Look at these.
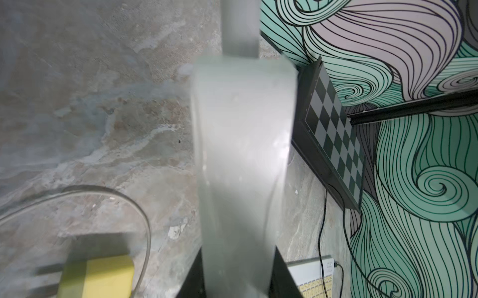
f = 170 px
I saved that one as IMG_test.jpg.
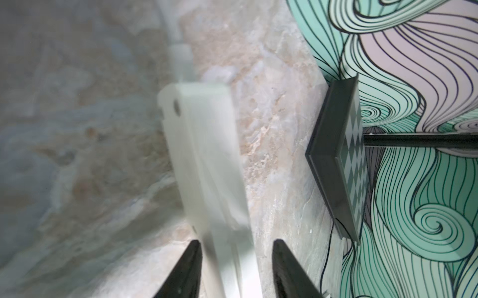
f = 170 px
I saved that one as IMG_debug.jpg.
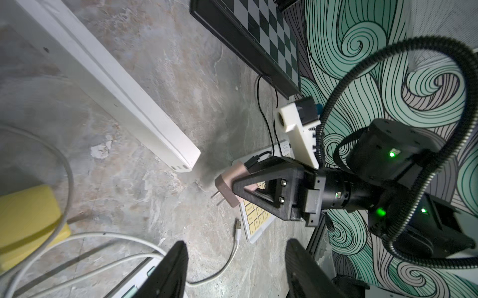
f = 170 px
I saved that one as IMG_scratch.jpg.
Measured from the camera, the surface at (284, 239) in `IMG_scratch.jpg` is 0.407 metres away.
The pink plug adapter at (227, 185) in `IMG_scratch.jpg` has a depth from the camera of 0.206 metres.
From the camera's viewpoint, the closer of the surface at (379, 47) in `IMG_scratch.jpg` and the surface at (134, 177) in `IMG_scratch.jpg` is the surface at (134, 177) in `IMG_scratch.jpg`.
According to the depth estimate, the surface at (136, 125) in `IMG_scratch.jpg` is 0.165 metres from the camera.
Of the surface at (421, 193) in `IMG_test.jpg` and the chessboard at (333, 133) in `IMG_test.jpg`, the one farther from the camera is the surface at (421, 193) in `IMG_test.jpg`.
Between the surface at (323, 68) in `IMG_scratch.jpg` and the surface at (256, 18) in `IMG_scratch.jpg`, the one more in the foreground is the surface at (256, 18) in `IMG_scratch.jpg`.
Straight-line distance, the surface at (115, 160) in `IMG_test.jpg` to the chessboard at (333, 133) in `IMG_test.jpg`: 0.405 metres.
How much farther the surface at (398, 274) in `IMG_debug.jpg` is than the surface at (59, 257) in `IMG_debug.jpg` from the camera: 0.396 metres.
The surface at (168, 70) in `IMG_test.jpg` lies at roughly 0.194 metres from the camera.
